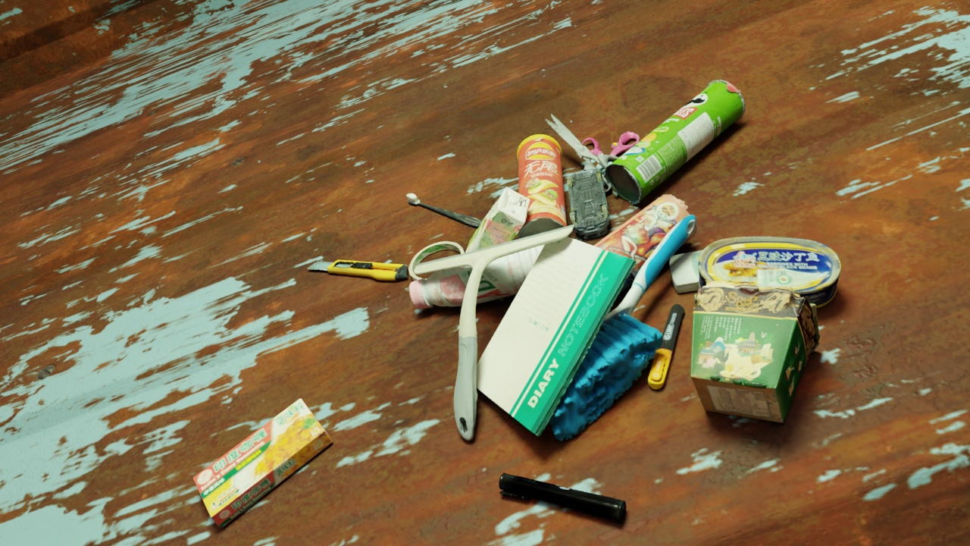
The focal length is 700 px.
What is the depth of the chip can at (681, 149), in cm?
102.0
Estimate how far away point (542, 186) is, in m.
0.990
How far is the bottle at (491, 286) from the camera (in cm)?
93.3
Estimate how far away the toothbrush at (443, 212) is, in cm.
112.2
